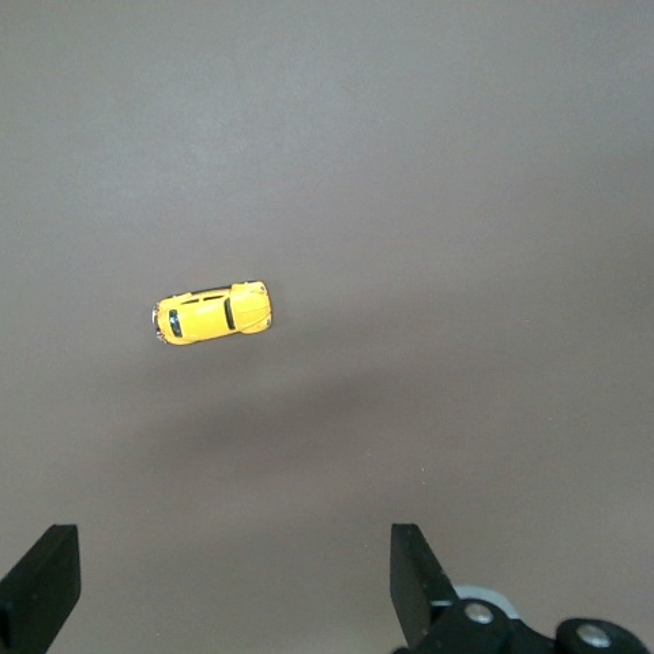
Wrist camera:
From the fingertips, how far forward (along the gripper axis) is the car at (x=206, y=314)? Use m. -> Estimated 0.313 m.
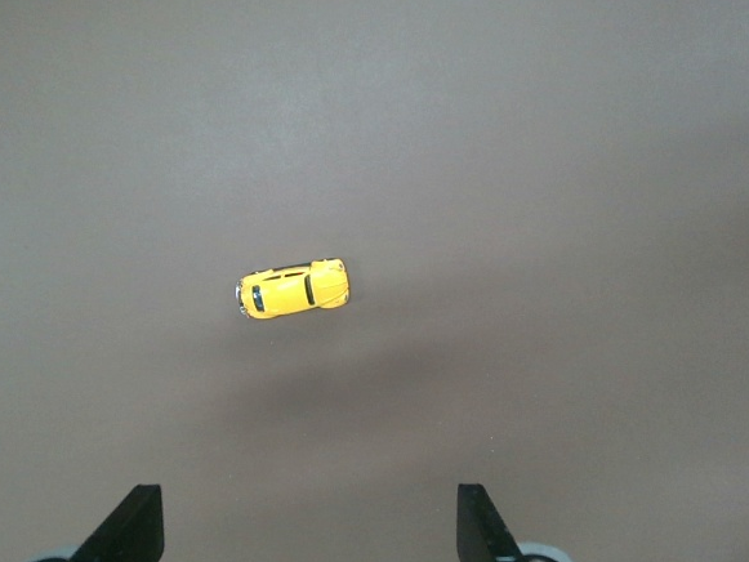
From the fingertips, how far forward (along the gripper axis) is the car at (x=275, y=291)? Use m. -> Estimated 0.311 m.
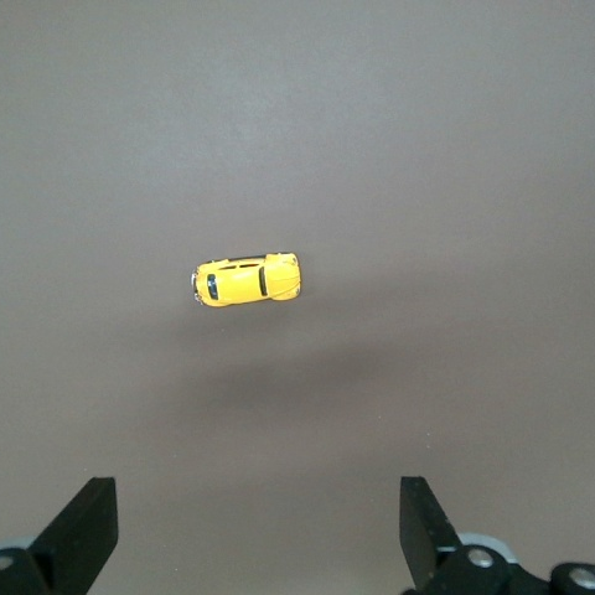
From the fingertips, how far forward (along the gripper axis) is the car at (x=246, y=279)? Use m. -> Estimated 0.309 m.
